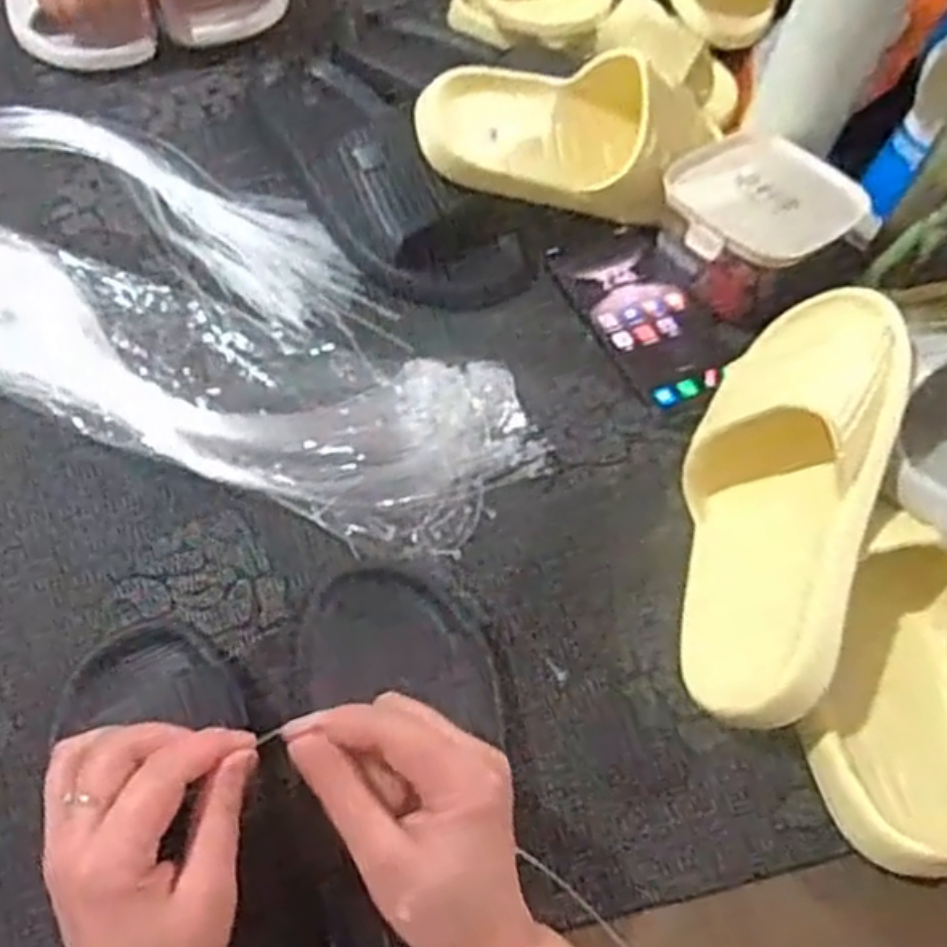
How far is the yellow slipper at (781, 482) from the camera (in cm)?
54.1
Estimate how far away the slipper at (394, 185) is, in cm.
73.2
